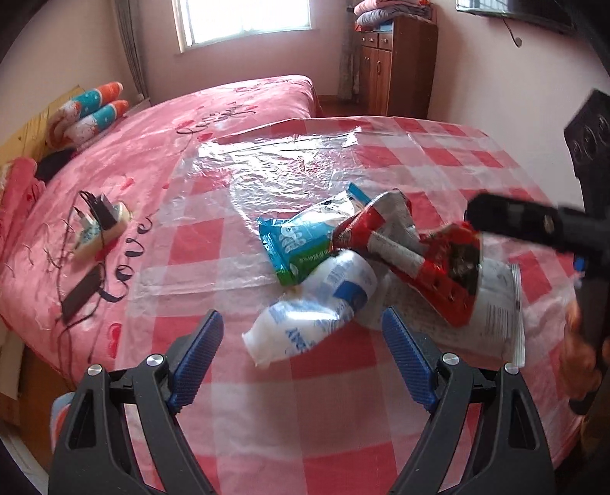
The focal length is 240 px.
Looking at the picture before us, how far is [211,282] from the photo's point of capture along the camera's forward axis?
19.0cm

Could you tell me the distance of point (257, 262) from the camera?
0.200 meters

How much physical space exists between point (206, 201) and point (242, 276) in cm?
12.3

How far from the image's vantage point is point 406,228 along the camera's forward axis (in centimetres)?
14.5

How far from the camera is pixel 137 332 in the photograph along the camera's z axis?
15.9 cm

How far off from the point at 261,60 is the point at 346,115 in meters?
1.108

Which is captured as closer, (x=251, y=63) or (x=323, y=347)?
(x=323, y=347)

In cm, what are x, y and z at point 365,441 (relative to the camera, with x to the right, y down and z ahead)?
(3.8, 12.0, 10.6)

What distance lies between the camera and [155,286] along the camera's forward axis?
188 millimetres

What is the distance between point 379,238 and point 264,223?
99 mm

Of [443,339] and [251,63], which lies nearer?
[443,339]

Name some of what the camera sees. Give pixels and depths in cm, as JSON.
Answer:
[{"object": "pink bedspread", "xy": [159, 132], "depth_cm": 74.3}, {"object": "red-and-white checked cloth", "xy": [440, 159], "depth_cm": 29.6}, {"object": "white printed bag", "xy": [494, 309], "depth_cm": 12.6}, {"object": "blue-and-green wrapper", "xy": [298, 240], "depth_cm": 17.3}, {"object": "crumpled red wrapper", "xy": [413, 251], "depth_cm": 13.9}, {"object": "power strip", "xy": [102, 225], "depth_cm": 36.0}]

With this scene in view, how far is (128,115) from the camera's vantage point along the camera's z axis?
1.446 meters

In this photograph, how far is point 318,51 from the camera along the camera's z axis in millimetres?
1773

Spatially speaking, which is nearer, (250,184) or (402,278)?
(402,278)

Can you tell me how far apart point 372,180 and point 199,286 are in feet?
0.717

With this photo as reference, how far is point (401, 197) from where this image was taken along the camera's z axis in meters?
0.154

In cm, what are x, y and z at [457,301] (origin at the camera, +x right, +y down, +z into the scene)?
(9.1, 3.2, 11.8)
